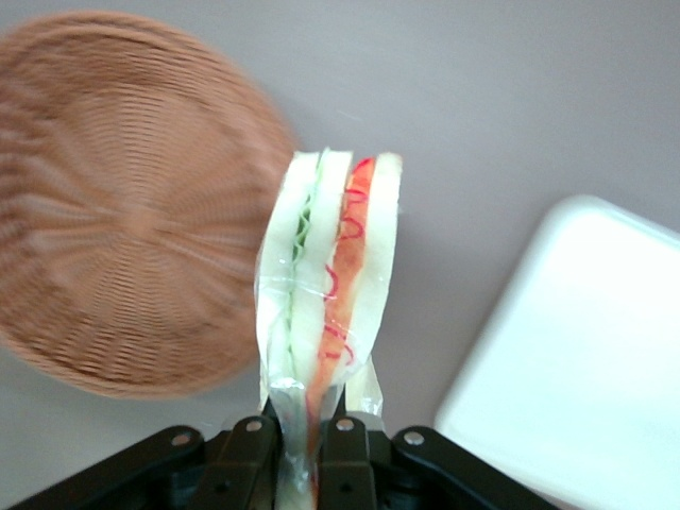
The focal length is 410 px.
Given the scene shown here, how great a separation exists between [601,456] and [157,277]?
0.456m

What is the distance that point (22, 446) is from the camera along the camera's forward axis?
43.2 centimetres

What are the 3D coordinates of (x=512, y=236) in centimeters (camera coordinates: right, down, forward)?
(14.7, -2.1, 35.5)

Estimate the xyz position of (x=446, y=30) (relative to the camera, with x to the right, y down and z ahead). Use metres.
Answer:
(0.080, -0.178, 0.316)

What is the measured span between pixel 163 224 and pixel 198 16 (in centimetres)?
16.8

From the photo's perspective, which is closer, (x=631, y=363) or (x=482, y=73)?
(x=482, y=73)

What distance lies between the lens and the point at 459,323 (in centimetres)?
37.8

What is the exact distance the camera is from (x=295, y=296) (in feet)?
0.472

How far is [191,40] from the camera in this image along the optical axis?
0.276 m

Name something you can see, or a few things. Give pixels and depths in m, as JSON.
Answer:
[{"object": "wedge", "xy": [329, 276], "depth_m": 0.145}]

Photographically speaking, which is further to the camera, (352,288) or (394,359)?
(394,359)

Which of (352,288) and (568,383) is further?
(568,383)

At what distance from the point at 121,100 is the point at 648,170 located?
43.1cm

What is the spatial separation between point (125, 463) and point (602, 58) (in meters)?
0.392

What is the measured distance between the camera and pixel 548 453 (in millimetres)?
405

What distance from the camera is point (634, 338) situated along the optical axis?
0.371 meters

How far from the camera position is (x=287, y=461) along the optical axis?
0.129 m

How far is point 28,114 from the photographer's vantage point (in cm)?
32.3
